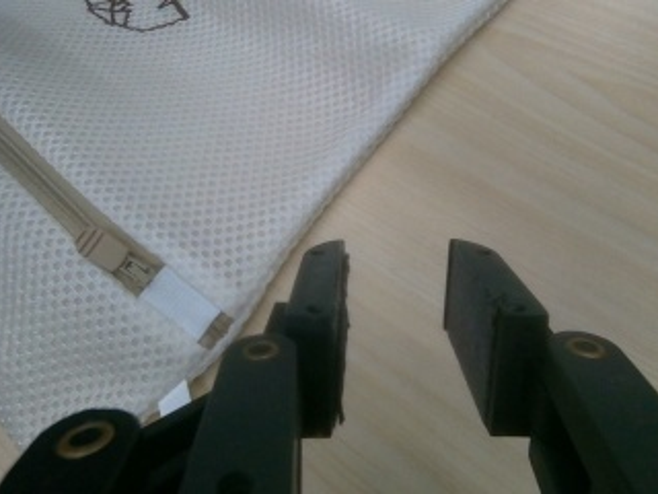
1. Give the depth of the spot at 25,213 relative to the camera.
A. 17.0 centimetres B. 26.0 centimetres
A
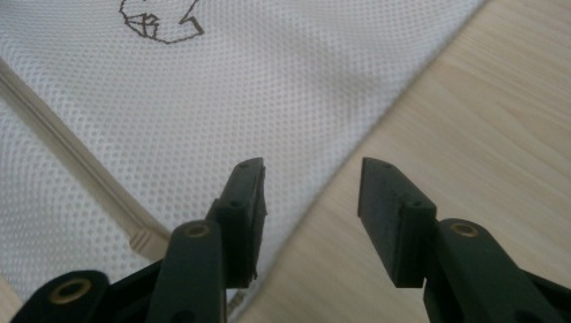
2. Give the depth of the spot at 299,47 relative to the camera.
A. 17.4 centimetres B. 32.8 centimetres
A
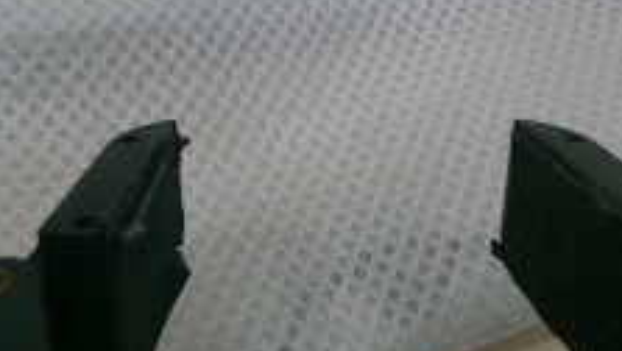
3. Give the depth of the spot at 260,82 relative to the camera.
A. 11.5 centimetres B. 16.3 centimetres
B
